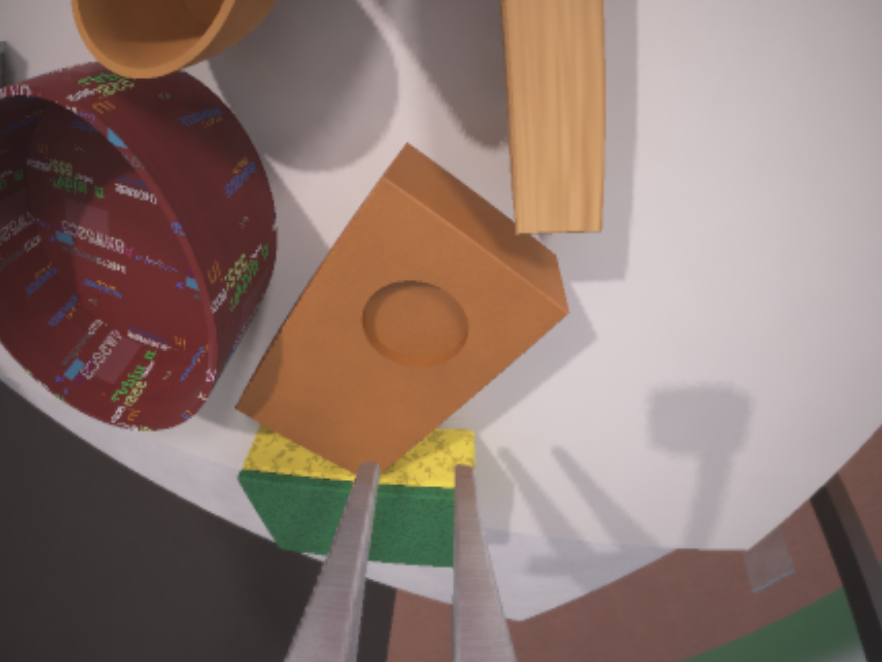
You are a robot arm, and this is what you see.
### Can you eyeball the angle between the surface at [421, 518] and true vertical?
90 deg

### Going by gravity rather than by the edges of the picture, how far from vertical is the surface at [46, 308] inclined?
2 deg

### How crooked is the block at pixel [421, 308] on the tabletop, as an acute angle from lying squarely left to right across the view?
54 deg

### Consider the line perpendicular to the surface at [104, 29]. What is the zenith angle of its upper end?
88 deg

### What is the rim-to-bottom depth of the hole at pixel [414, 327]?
4 mm

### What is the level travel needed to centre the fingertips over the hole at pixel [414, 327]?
19 mm

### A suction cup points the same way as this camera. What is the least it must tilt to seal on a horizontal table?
37 deg

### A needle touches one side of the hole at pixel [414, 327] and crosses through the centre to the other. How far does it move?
30 mm

